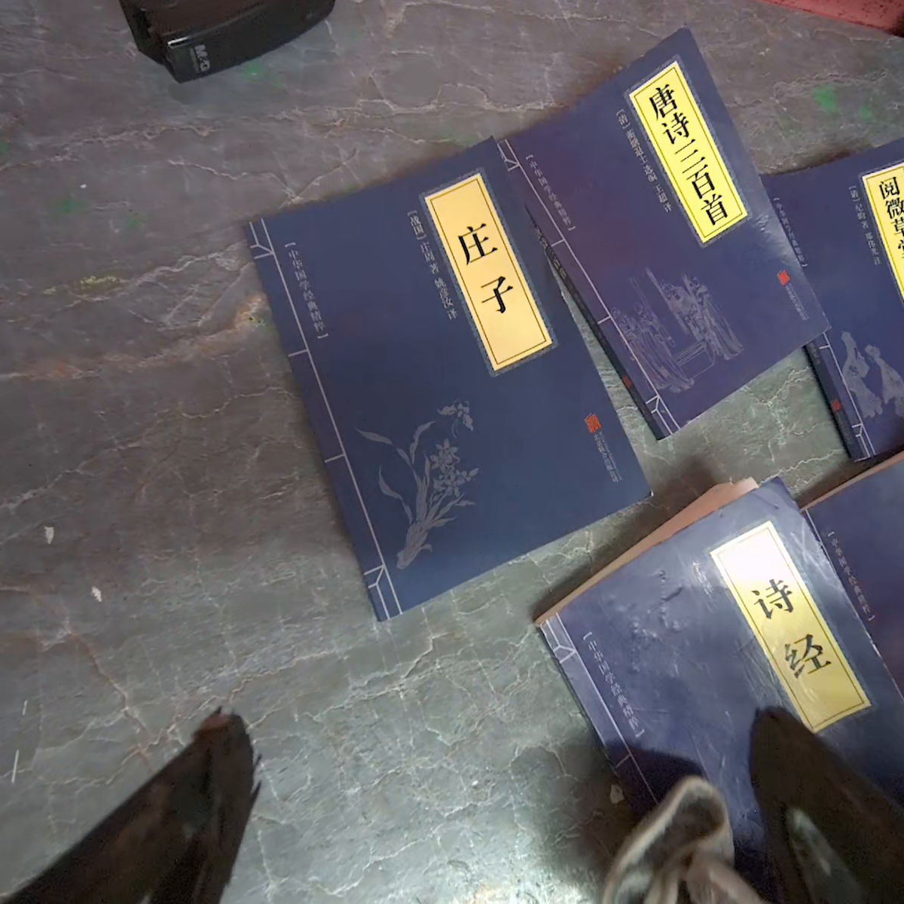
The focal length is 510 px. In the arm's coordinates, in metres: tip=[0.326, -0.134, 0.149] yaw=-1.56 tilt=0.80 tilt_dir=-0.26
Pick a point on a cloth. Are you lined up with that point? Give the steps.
Cloth: at (677, 846)
Going straight down, the gripper lands at: (419, 666)
Offset right in the image ~ 0.108 m
Offset up in the image ~ -0.068 m
Image right, in the arm's axes = (cos(yaw), sin(yaw)) = (cos(-1.56), sin(-1.56)) = (0.011, -1.000)
Image up, in the arm's axes = (-sin(yaw), cos(yaw)) = (1.000, 0.011)
Move = offset right * image right + offset up * image up = 0.108 * (0.011, -1.000) + (-0.068) * (1.000, 0.011) = (-0.067, -0.109) m
Target = tip + move = (0.326, -0.134) + (-0.067, -0.109) = (0.259, -0.243) m
Length of the move = sqrt((-0.067)**2 + (-0.109)**2) = 0.128 m
Lined up (within 0.02 m)? 0.128 >= 0.02, so no
